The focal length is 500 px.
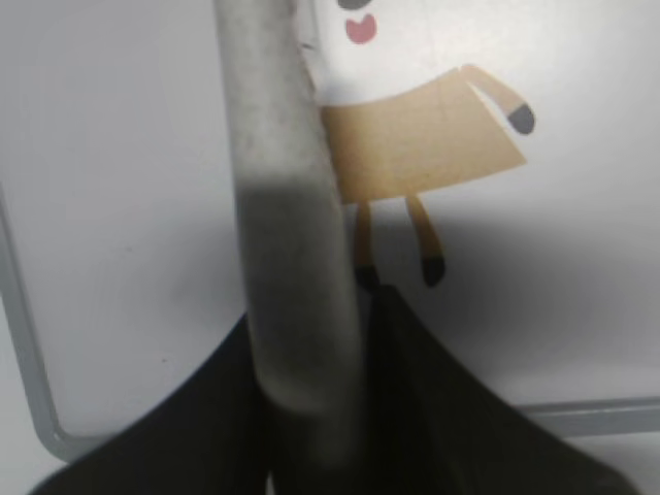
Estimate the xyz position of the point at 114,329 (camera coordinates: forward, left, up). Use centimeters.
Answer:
(14.7, 6.3, -2.9)

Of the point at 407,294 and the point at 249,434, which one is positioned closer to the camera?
the point at 249,434

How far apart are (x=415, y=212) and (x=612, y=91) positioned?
4.7 cm

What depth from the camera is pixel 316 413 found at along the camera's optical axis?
0.084 metres

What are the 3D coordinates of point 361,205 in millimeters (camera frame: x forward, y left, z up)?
(122, -7, 6)

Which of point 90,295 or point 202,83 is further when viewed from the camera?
point 90,295

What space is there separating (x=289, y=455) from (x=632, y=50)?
10.2cm

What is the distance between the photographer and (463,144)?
114 mm

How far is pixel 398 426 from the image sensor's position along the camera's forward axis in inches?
3.45

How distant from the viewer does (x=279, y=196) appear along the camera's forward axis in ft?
0.269

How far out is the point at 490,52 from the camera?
0.358ft

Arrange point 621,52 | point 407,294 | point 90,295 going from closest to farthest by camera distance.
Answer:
point 621,52 → point 407,294 → point 90,295

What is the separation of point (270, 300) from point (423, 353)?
29 mm

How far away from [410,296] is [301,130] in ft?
0.187

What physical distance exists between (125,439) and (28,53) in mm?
116

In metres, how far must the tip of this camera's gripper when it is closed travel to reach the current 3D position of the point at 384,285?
0.018

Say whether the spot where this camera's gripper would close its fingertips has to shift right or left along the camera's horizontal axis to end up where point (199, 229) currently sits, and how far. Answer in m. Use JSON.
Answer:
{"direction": "left", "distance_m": 0.034}

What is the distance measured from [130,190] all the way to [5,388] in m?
0.085

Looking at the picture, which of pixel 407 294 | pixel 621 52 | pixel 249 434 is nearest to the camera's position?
pixel 249 434

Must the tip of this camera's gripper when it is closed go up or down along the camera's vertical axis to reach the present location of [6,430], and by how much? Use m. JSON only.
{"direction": "down", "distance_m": 0.041}

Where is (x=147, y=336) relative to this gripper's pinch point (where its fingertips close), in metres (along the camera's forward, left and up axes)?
(0.023, 0.051, -0.005)

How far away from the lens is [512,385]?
0.122m

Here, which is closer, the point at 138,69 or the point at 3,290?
the point at 138,69

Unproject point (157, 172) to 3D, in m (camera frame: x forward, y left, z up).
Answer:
(0.134, 0.046, 0.015)

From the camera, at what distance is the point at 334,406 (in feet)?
0.275

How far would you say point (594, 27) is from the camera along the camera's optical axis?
104 millimetres

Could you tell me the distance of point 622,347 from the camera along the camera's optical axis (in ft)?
0.375
